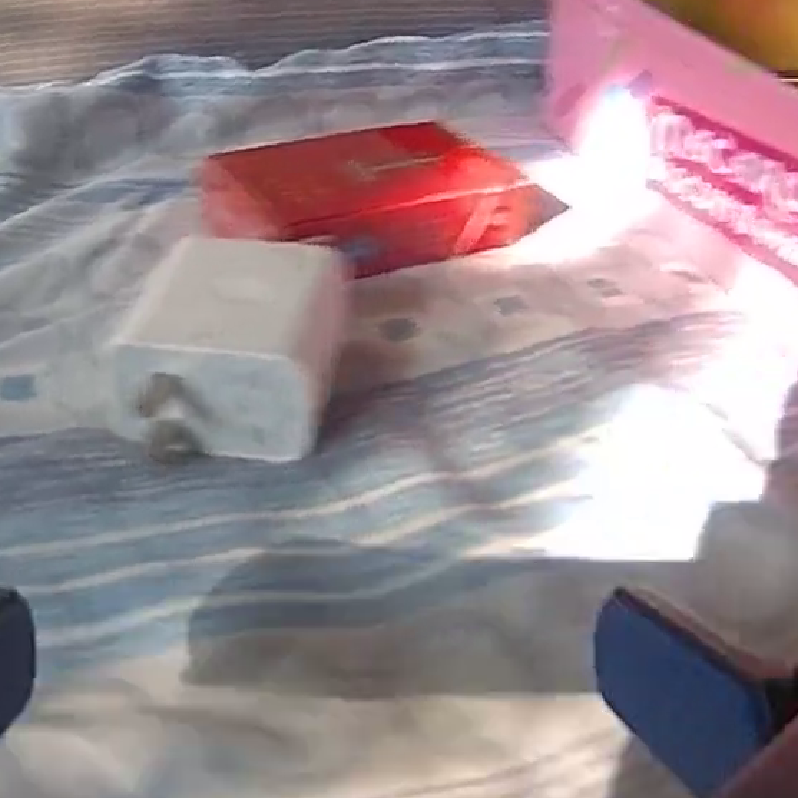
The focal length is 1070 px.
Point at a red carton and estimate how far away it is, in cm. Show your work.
Location: (403, 195)
Edge pixels: (207, 226), (527, 178)
Span in the image = √((527 − 207)² + (226 − 178)²) = 324 px
True span ≈ 10.0 cm
Depth = focal length × true span / span in the image = 1070 × 10.0 / 324 = 33.0 cm
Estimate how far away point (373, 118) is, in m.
0.406
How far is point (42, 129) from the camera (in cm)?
36.4
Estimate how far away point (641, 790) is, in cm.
16.6
